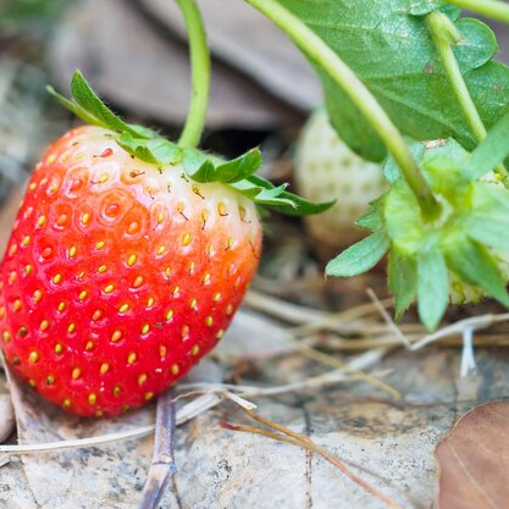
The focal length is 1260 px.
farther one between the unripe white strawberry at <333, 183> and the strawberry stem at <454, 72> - The unripe white strawberry.
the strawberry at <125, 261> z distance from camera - 15.4 centimeters.
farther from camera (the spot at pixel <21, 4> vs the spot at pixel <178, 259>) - The spot at pixel <21, 4>.
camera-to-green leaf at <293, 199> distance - 15.9 centimeters.
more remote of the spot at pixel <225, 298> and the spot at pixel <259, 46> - The spot at pixel <259, 46>.
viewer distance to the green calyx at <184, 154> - 15.8 centimeters.
